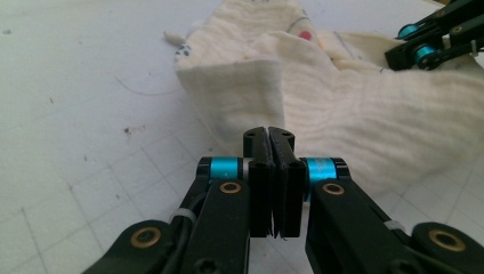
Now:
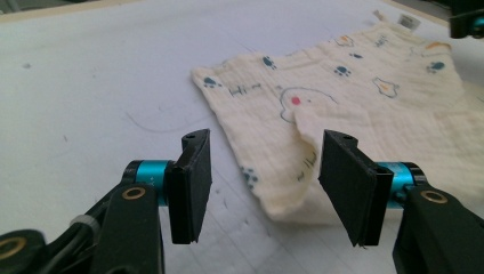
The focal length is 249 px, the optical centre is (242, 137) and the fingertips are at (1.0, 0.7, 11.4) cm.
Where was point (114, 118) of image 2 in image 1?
[103, 81]
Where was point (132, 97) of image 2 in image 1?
[122, 63]
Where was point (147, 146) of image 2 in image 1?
[139, 108]
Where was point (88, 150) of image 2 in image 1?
[76, 111]
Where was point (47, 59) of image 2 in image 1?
[29, 26]
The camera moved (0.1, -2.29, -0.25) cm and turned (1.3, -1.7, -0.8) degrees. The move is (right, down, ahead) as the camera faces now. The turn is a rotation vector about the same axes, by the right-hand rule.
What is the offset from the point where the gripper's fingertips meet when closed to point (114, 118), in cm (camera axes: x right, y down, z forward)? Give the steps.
Same point in image 1: (103, 81)
Lens distortion: small
Corrected for the turn = (103, 81) rotated by (-1.3, 1.7, 0.8) degrees = (114, 86)
Shift in y = 86 - 118 = -32 px
Pixels from centre = 86 - 137 = -51 px
Depth = (focal length · move down - pixels from centre · move ahead) / shift = (249 · (-2.29) - (-51) · (-0.25)) / (-32) = (-570.21 - 12.75) / (-32) = -582.96 / (-32) = 18.2 cm
Right of the camera = (x - centre x) · depth / focal length = (114 - 242) · 18.2 / 249 = -9.4 cm
Down from the camera = (y - centre y) · depth / focal length = (118 - 137) · 18.2 / 249 = -1.4 cm
From the fingertips = (right, down, depth) - fingertips = (-9.4, -1.4, 18.2) - (1.0, 0.7, 11.4) = (-10.4, -2.1, 6.8) cm
Between the fingers? no
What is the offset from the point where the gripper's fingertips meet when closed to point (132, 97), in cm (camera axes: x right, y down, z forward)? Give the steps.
Same point in image 1: (122, 63)
Lens distortion: small
Corrected for the turn = (122, 63) rotated by (-1.3, 1.7, 0.8) degrees = (133, 68)
Shift in y = 68 - 97 = -29 px
Pixels from centre = 68 - 137 = -69 px
Depth = (focal length · move down - pixels from centre · move ahead) / shift = (249 · (-2.29) - (-69) · (-0.25)) / (-29) = (-570.21 - 17.25) / (-29) = -587.46 / (-29) = 20.3 cm
Right of the camera = (x - centre x) · depth / focal length = (132 - 242) · 20.3 / 249 = -9.0 cm
Down from the camera = (y - centre y) · depth / focal length = (97 - 137) · 20.3 / 249 = -3.3 cm
From the fingertips = (right, down, depth) - fingertips = (-9.0, -3.3, 20.3) - (1.0, 0.7, 11.4) = (-10.0, -4.0, 8.9) cm
Between the fingers? no
